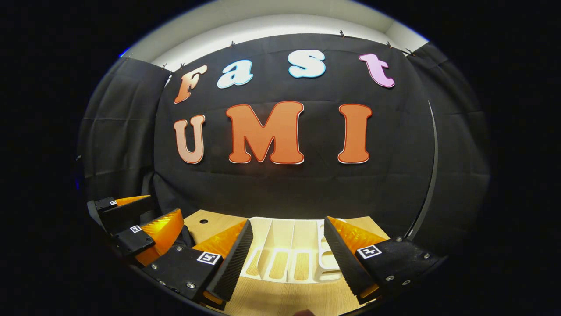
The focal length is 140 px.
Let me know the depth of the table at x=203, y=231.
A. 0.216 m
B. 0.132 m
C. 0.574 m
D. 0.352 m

C

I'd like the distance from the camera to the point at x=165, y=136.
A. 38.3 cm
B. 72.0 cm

B

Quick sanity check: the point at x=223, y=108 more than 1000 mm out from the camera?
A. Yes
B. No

B

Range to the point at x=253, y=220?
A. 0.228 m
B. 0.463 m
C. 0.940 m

B

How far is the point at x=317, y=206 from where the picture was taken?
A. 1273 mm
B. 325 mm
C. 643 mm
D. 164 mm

C

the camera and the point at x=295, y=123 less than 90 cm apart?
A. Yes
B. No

A

